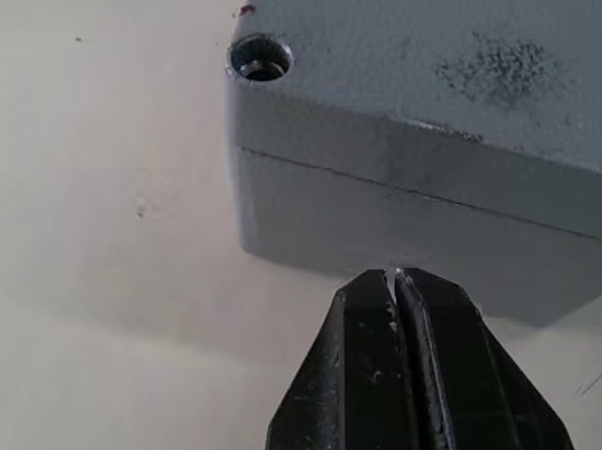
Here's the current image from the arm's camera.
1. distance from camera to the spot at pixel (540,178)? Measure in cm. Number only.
8.3
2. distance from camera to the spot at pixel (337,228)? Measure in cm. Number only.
10.6
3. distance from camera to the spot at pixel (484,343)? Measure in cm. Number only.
7.4
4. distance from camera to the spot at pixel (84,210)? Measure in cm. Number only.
13.4
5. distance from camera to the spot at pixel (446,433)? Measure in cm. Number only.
5.9
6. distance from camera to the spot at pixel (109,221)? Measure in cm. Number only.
13.3
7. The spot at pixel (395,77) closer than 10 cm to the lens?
Yes
